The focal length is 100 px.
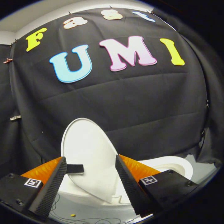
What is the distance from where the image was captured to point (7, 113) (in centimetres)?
54.6

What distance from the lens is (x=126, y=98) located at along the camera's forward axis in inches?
27.69

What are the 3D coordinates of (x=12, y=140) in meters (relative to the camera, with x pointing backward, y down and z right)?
(-0.554, 0.292, -0.877)

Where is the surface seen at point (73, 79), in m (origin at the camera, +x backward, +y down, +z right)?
(-0.665, -0.274, -0.264)

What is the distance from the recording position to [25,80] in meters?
0.64

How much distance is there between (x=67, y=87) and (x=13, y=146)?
805 mm

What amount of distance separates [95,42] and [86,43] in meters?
0.08

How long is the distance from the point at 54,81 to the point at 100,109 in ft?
1.46

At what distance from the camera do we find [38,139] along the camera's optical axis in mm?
747

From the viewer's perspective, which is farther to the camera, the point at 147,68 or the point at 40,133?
the point at 40,133

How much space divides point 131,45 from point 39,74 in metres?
0.78

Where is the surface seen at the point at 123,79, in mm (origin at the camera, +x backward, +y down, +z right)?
(-675, -259, 89)

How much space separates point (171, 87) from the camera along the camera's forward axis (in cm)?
68.6

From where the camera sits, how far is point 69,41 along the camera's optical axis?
58.9 centimetres

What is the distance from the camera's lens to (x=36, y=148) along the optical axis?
0.76m

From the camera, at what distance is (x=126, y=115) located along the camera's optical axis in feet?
2.38

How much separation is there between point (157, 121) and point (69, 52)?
2.984ft

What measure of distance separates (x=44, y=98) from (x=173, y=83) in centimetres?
105.2

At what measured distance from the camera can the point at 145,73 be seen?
667 mm

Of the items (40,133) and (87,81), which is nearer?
(87,81)
